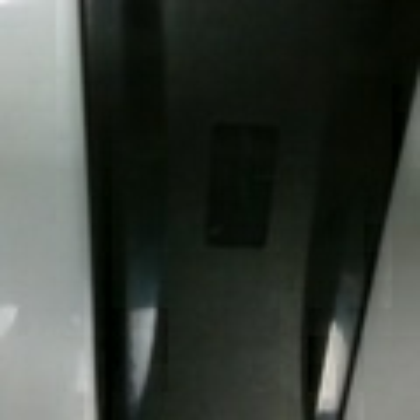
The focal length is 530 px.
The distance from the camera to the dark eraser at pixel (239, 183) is 8.3cm.
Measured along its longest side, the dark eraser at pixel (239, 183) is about 2.0cm.
